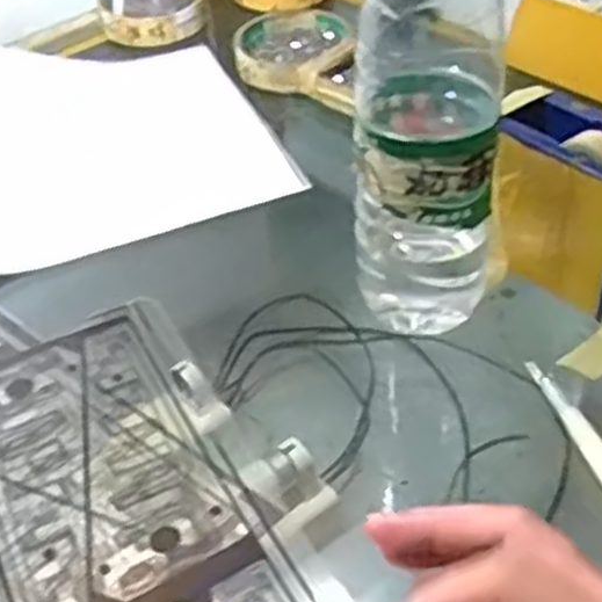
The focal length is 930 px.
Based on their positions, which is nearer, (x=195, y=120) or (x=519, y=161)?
(x=519, y=161)

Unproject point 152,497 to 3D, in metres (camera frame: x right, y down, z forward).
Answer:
(-0.064, 0.085, 0.401)

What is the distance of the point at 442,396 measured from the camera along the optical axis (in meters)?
0.667

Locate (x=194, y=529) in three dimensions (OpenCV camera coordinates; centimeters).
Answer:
(-4.5, 9.6, 38.6)

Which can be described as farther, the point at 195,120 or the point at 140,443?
the point at 195,120

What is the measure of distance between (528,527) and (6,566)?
21.3 centimetres

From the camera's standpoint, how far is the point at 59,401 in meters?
0.446

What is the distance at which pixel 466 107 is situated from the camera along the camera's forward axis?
0.433m

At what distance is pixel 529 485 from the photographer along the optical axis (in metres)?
0.598

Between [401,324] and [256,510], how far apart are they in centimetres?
13.4

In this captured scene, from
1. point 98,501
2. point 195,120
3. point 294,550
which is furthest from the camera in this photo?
point 195,120

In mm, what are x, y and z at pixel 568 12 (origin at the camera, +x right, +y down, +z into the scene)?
(182, -196, 637)

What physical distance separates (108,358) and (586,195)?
0.246m

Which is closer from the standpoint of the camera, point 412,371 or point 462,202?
point 462,202

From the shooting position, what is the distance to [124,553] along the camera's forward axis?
0.380m

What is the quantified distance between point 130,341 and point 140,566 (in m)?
0.139

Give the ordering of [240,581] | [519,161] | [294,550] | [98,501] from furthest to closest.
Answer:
[294,550], [519,161], [98,501], [240,581]

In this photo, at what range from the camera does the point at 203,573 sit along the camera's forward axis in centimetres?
36.9

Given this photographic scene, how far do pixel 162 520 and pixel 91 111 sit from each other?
35.3 cm

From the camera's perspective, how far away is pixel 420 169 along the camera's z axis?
0.394m

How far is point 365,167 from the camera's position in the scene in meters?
0.415

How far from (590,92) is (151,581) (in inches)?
18.21

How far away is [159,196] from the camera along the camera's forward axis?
0.578m
